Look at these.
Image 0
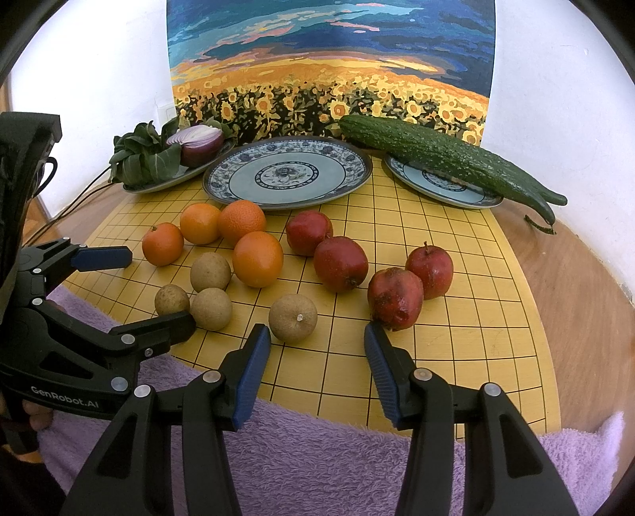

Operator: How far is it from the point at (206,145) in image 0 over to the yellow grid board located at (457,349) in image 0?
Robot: 30.7 centimeters.
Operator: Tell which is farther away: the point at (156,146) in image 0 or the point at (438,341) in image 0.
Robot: The point at (156,146) in image 0.
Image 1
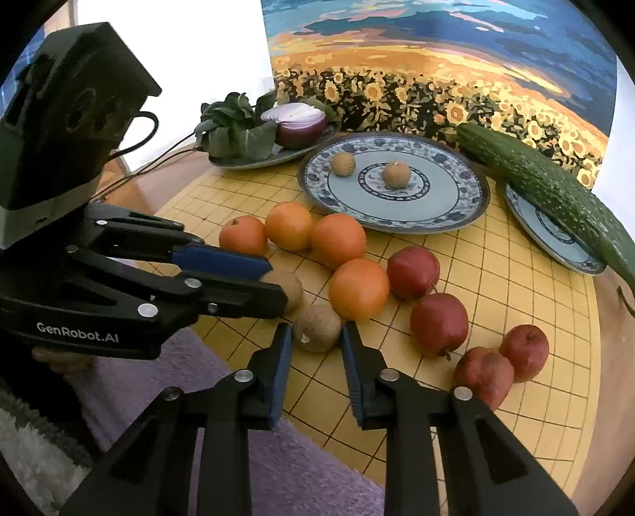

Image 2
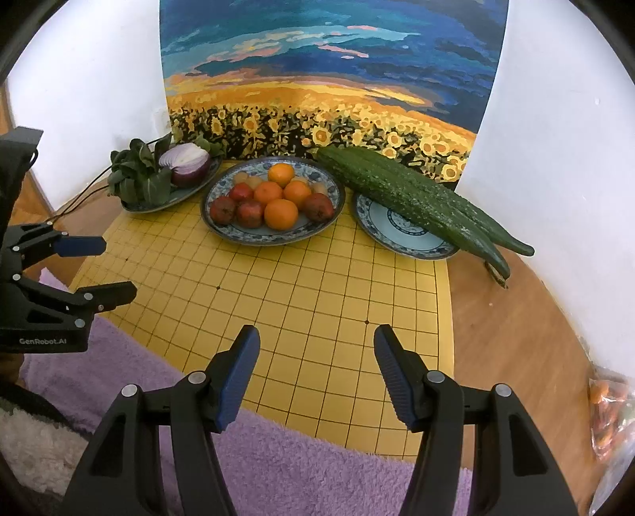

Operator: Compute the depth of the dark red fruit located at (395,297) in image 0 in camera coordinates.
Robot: 11.1 centimeters.
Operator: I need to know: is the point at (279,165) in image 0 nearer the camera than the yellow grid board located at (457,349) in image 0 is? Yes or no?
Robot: No.
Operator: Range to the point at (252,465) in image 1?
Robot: 8.4 centimeters.
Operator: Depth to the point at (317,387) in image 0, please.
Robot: 10.8 centimeters.
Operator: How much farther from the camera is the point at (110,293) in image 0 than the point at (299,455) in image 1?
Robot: 6.0 centimeters.
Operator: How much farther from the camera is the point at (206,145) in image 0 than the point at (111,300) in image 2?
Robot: 11.4 centimeters.
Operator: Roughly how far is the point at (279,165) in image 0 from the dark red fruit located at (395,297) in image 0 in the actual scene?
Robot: 21.3 centimeters.
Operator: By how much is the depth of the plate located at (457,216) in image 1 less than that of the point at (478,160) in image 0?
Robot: 3.1 centimeters.
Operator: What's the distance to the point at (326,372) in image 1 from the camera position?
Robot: 11.7 centimeters.
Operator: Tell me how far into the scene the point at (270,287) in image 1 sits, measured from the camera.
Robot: 11.5 centimeters.
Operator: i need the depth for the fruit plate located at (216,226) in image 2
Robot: 24.6 centimeters.
